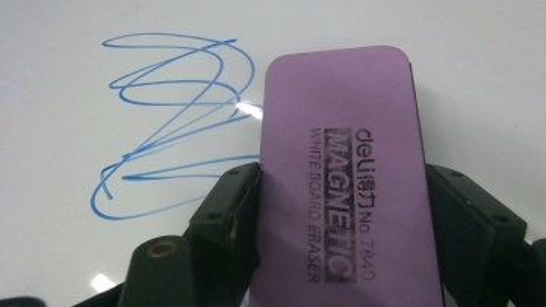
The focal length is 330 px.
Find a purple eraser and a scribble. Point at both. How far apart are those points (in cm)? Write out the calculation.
Purple eraser: pixel (347, 289), depth ~ 7.9 cm
Scribble: pixel (195, 97), depth ~ 15.3 cm
Difference across the image ~ 8.8 cm
Depth difference = 15.3 - 7.9 = 7.4 cm
Distance = sqrt(difference across the image**2 + depth difference**2) = sqrt(8.8**2 + 7.4**2) = 11.5 cm
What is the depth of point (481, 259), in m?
0.068
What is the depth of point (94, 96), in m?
0.162
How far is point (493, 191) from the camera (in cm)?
12.0
